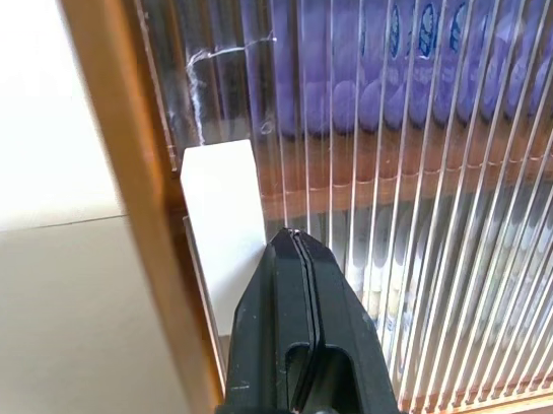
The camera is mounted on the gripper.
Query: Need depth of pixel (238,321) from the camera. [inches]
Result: 2.8
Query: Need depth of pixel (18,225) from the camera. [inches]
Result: 12.0
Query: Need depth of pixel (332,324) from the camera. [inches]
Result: 2.8
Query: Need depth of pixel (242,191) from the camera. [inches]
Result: 3.7
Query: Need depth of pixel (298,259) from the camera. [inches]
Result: 3.3
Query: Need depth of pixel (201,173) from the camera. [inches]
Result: 3.6
